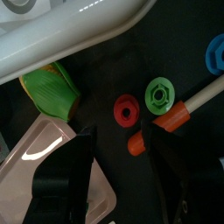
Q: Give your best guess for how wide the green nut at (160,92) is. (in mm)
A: 34 millimetres.
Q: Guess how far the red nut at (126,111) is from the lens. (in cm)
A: 18.4 centimetres.
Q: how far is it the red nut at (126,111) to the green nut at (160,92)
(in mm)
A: 47 millimetres.
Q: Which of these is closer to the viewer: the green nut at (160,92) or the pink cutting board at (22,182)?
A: The green nut.
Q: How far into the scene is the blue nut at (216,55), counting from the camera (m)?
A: 0.152 metres.
